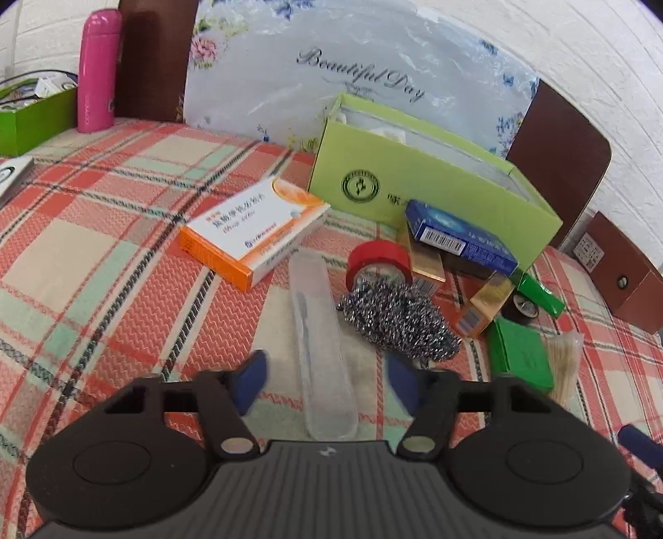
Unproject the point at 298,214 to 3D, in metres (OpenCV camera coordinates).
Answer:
(-0.023, -0.053, 0.242)

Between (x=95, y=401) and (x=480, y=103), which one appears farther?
(x=480, y=103)

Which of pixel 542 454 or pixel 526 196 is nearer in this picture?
pixel 542 454

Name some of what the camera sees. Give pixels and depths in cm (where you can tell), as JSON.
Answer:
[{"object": "green tray", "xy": [33, 118]}, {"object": "pink bottle", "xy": [99, 70]}, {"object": "red tape roll", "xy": [379, 261], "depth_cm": 19.5}, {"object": "open light-green box", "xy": [422, 182], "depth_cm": 26.5}, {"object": "blue box", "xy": [460, 236], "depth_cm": 24.1}, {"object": "clear plastic toothbrush case", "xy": [321, 348]}]

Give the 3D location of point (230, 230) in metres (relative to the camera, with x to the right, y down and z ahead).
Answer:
(-0.068, -0.035, 0.207)

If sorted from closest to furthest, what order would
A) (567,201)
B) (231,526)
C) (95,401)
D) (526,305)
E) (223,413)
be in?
(231,526) → (223,413) → (95,401) → (526,305) → (567,201)

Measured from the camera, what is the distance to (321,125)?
386 mm

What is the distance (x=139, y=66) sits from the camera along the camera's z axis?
31.8cm

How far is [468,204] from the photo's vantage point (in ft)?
0.895

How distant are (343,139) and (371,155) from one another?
28mm

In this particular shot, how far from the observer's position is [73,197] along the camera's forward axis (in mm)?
207

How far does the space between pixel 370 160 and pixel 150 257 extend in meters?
0.199

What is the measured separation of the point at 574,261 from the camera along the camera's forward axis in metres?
0.436

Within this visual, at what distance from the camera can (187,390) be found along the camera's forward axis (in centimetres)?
8.4

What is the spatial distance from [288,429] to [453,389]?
3.64 inches

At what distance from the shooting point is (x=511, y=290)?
0.807 feet

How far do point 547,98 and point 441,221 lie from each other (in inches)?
12.40

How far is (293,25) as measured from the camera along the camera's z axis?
0.288m
